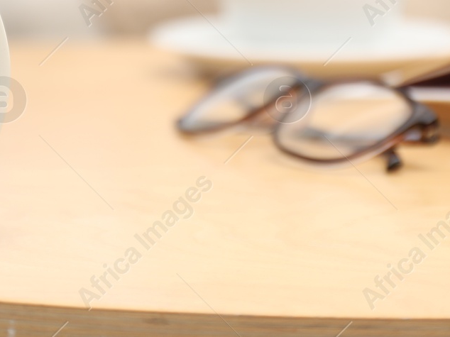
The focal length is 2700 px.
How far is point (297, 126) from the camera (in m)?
1.02
